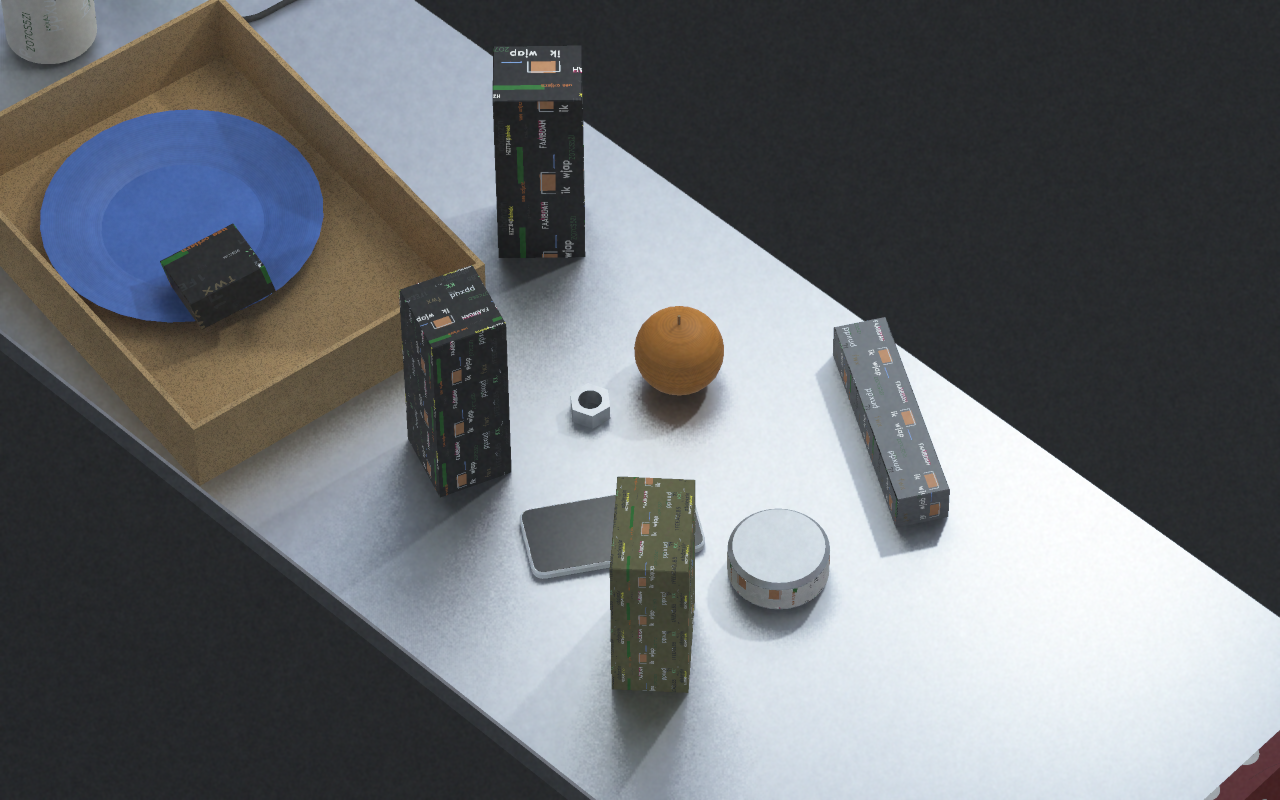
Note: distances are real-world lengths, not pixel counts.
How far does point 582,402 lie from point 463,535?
0.172m

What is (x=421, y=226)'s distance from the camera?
469.7 cm

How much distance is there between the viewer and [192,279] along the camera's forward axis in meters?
4.654

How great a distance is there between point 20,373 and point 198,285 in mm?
1272

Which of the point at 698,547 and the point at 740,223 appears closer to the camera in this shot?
the point at 698,547

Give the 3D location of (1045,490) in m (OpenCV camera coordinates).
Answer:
(0.341, 0.076, 4.570)

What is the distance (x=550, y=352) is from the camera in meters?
4.669

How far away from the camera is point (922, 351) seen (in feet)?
19.333

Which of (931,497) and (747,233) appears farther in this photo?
(747,233)

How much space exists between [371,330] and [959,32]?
5.726 feet

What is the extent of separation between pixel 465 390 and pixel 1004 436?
473mm

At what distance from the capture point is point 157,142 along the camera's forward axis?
4.807 m

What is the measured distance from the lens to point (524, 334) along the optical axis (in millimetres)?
4682

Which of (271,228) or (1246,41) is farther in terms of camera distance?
(1246,41)

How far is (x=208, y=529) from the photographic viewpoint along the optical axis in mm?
5742

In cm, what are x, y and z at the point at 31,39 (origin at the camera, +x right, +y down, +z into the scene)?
(-54.4, -32.2, 485.7)

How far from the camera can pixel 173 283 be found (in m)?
4.674
